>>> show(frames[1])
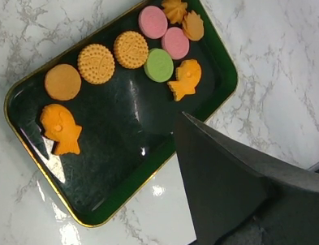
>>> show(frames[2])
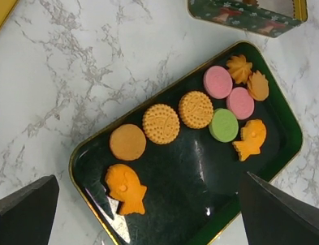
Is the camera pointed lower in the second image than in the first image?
No
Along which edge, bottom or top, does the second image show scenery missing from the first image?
Top
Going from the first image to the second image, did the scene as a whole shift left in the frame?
No
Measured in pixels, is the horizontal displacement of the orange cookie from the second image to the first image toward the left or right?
Left
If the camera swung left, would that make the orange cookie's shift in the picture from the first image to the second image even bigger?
Yes
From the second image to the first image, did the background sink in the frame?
No
